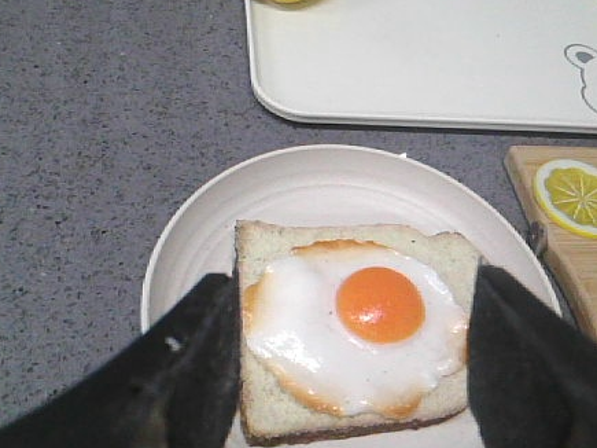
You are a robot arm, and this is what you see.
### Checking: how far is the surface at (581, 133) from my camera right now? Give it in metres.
~0.460 m

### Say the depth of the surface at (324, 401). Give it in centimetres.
~29.1 cm

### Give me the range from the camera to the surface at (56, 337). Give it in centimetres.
~31.7 cm

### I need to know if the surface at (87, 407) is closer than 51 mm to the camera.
no

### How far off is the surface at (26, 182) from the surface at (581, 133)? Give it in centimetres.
~35.6 cm

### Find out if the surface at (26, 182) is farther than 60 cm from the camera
no

